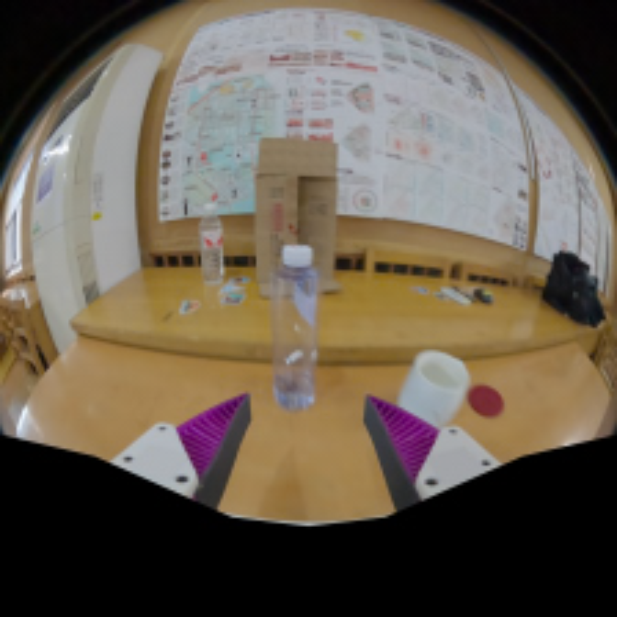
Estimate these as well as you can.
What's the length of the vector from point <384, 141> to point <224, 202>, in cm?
around 60.5 cm
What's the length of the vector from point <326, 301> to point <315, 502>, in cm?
around 44.7 cm
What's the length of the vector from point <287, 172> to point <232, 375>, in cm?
around 49.6 cm
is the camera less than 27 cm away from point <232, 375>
no
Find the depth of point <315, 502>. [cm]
around 20.5 cm
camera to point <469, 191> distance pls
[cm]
around 71.1 cm
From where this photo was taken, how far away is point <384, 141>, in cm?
around 65.9 cm
